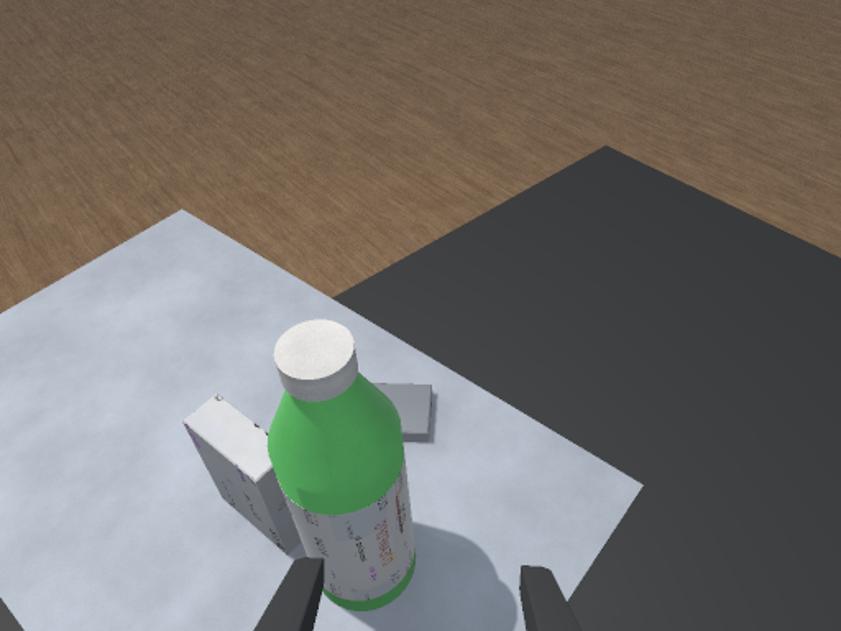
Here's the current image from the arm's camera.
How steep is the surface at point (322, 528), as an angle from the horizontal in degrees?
90

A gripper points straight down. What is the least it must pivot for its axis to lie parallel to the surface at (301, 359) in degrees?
90

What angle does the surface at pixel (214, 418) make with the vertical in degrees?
90

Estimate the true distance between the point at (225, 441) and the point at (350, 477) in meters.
0.10

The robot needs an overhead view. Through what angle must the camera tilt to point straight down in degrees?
45

